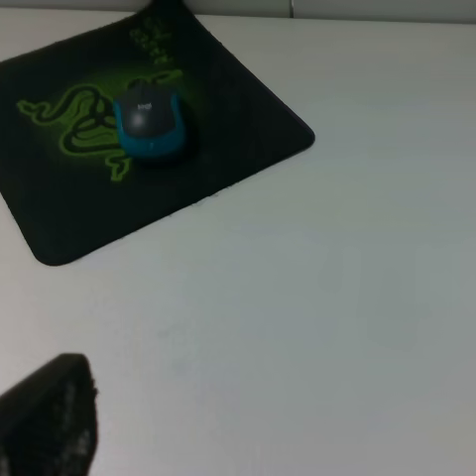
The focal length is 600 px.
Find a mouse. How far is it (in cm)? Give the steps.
Location: (150, 124)
Edge pixels: (143, 82), (156, 161)
Span in pixels = √((156 - 143)² + (161 - 82)²) = 80 px
Physical span ≈ 7.1 cm
Distance = focal length · physical span / span in pixels = 600 · 7.1 / 80 = 53.2 cm
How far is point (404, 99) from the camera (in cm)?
56.8
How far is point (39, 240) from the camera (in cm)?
46.7
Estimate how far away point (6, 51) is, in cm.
62.3
